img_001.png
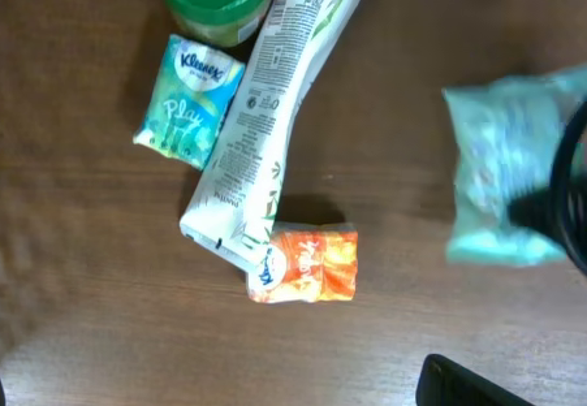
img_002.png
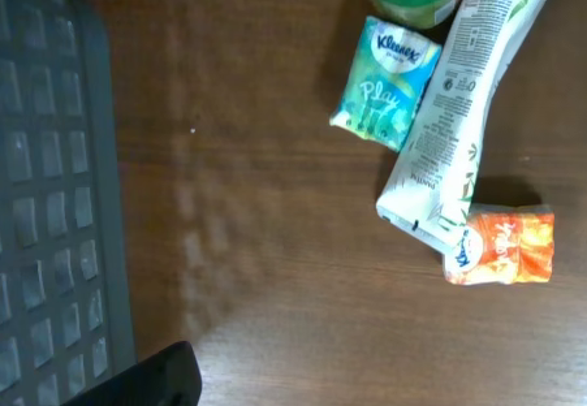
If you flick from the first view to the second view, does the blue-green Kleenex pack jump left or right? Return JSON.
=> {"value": "right"}
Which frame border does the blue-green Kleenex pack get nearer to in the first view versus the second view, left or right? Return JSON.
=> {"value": "left"}
